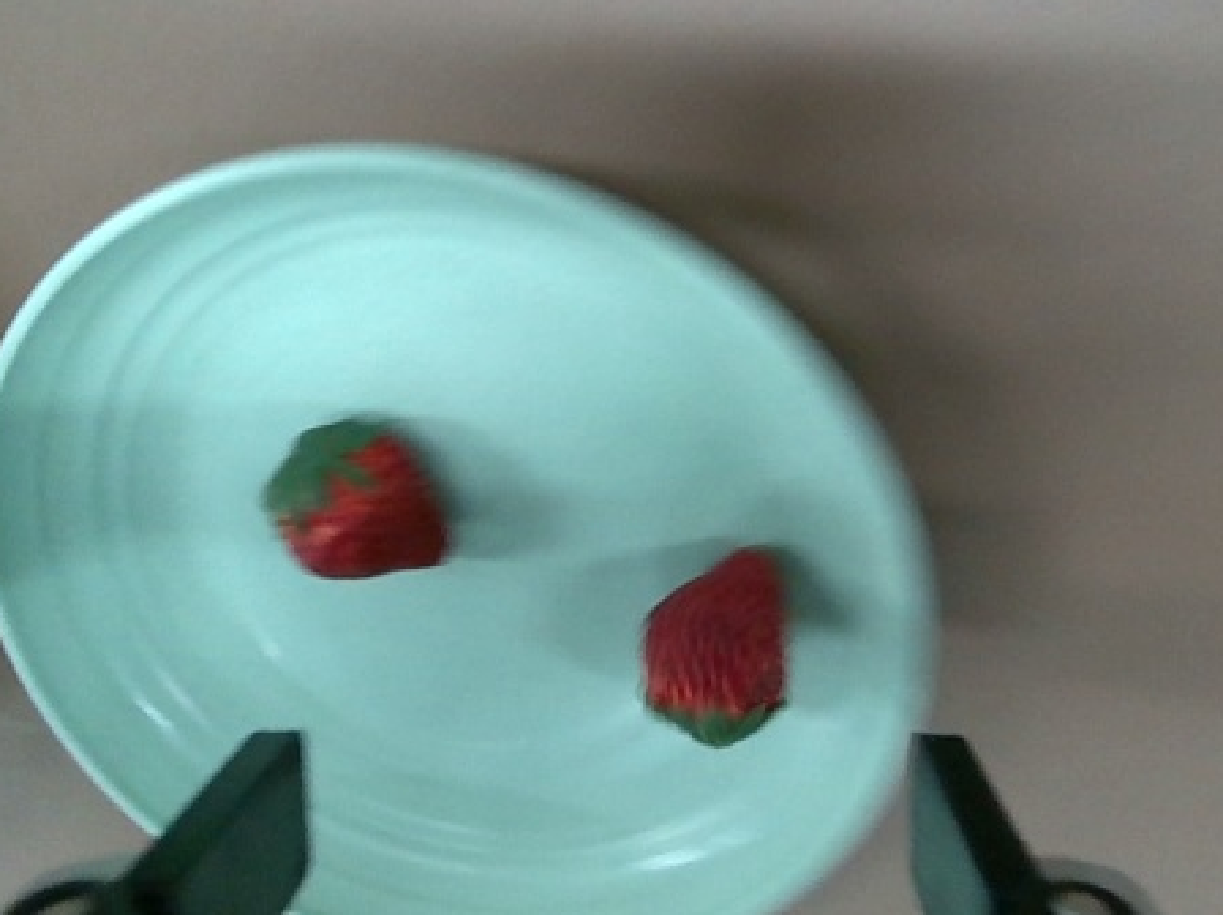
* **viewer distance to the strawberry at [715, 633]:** 20 centimetres
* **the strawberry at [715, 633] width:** 3 centimetres
